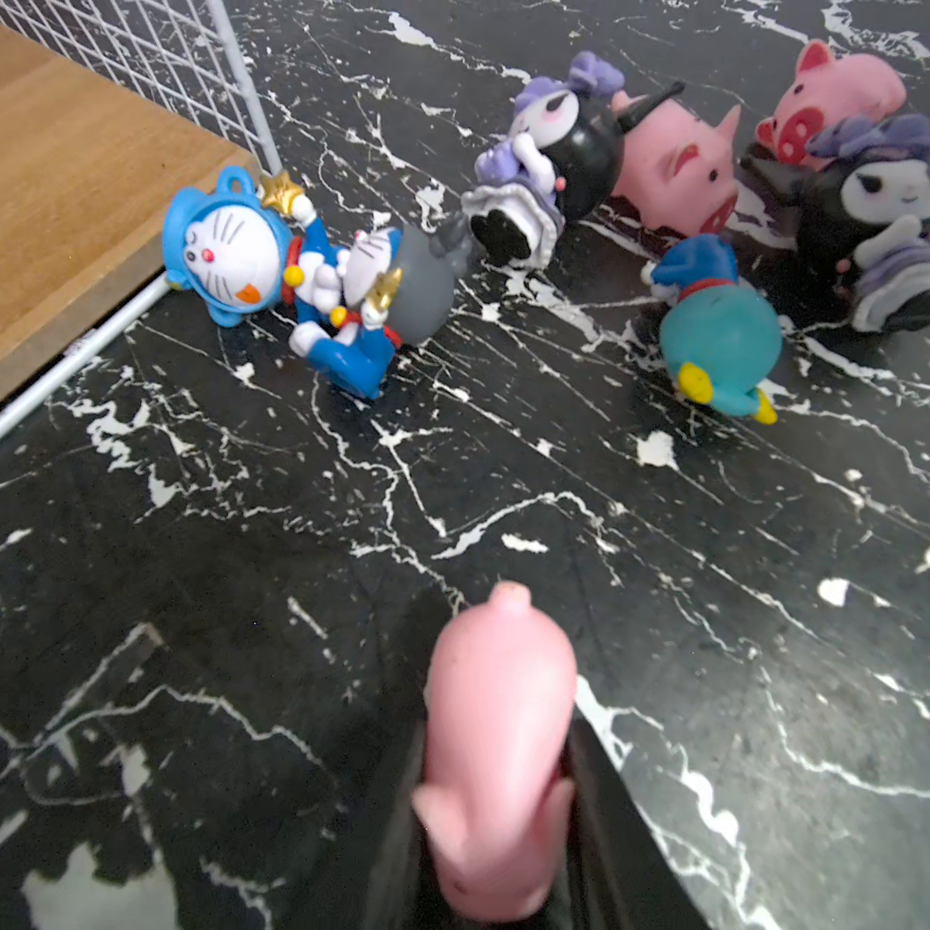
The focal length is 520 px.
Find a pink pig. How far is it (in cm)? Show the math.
Position in the image: (491, 802)
Endpoints: (426, 742), (558, 760)
Span in the image = sqrt((558 - 426)**2 + (760 - 742)**2) = 133 px
Physical span ~ 2.0 cm
Distance from the camera = focal length * physical span / span in the image = 520 * 2.0 / 133 = 7.8 cm
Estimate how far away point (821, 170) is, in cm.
16.4
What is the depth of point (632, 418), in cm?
14.2
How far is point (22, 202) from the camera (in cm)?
15.1
